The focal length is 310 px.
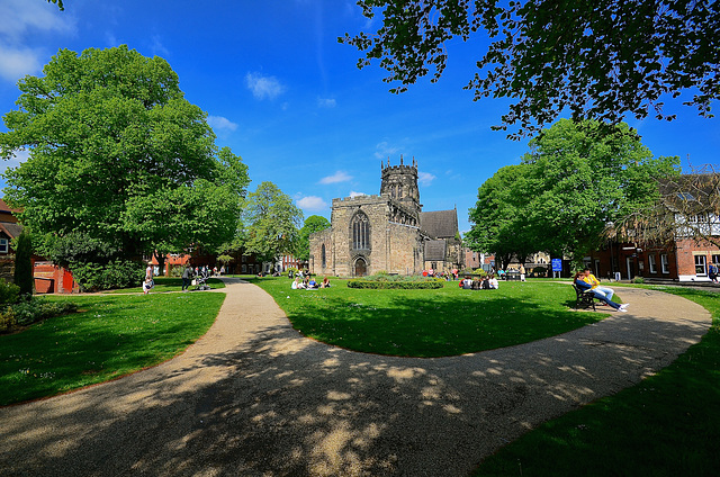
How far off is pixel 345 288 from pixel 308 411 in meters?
20.2

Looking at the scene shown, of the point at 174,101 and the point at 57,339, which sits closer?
the point at 57,339

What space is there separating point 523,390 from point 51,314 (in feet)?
48.8

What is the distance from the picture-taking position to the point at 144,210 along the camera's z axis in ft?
65.9

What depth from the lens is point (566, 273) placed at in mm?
41094

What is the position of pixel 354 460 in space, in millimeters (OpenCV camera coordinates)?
(-51, 2228, 3158)

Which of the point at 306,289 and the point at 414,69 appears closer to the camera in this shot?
the point at 414,69

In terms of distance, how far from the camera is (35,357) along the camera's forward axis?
21.8ft

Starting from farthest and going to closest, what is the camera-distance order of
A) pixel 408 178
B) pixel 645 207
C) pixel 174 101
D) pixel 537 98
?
pixel 408 178, pixel 174 101, pixel 645 207, pixel 537 98

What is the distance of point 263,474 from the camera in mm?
2977

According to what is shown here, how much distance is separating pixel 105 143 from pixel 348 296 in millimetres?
17369

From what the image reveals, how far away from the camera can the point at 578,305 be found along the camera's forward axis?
12266mm

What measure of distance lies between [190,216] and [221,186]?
3808 millimetres

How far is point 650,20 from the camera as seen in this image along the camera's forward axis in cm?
529

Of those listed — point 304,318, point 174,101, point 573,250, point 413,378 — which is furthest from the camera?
point 573,250

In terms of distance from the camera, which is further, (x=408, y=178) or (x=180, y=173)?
(x=408, y=178)

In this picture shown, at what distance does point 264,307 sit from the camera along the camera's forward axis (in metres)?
13.8

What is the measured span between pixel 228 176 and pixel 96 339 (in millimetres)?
20301

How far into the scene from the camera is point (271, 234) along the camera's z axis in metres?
45.1

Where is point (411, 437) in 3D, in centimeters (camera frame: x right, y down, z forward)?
(57, 222, 353)

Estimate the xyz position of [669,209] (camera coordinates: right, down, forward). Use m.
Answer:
(15.07, -1.39, 15.31)

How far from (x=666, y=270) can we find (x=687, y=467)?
3690cm

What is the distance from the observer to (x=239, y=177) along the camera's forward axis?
91.7 ft
